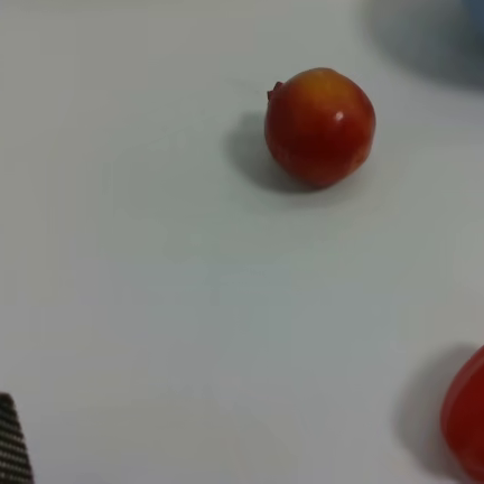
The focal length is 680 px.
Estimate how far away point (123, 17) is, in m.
0.593
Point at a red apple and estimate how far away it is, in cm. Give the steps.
Pixel: (319, 128)
Edges: (320, 68), (320, 186)
Span in the image = 186 - 68 = 118 px
Real span ~ 7.7 cm
Distance = focal length * real span / span in the image = 680 * 7.7 / 118 = 44.4 cm
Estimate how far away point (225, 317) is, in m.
0.396
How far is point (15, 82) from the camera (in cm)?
53.5
